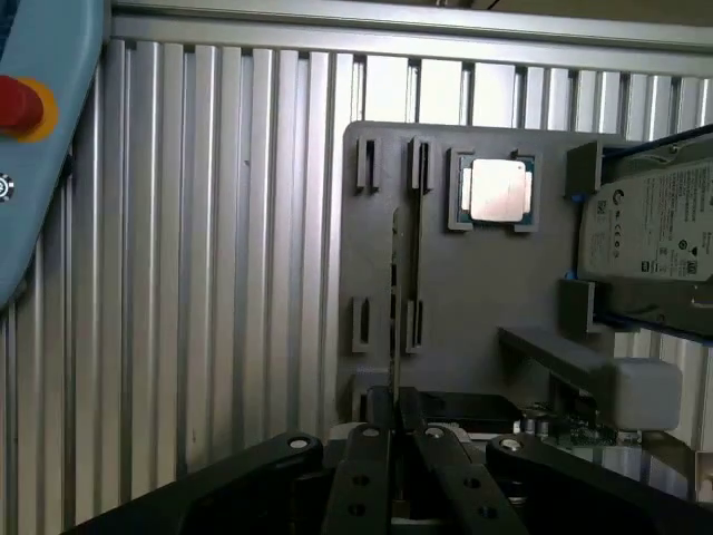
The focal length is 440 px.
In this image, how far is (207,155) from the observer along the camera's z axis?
31.0 centimetres

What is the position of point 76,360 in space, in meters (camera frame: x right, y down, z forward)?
(-0.200, 0.063, 0.310)

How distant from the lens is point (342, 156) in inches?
12.38

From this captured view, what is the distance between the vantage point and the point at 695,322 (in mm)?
217

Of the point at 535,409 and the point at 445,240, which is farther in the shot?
the point at 445,240

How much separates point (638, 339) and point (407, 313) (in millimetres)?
187

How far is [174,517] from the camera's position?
0.07 meters

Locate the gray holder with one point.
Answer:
(479, 302)

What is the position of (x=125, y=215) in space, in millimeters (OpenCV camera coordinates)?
(-164, -40, 309)

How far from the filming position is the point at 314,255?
0.32 m

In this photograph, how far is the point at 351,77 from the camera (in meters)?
0.31

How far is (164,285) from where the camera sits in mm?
311

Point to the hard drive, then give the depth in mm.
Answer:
[652, 239], 245 mm

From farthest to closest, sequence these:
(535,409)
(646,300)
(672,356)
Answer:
1. (672,356)
2. (535,409)
3. (646,300)

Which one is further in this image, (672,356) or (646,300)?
(672,356)

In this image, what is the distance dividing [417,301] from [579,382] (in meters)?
0.12

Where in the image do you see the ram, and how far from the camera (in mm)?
(409, 269), 315 mm

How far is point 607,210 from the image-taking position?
0.927ft

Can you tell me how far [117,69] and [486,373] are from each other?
0.34 m

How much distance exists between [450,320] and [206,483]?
25.2 centimetres
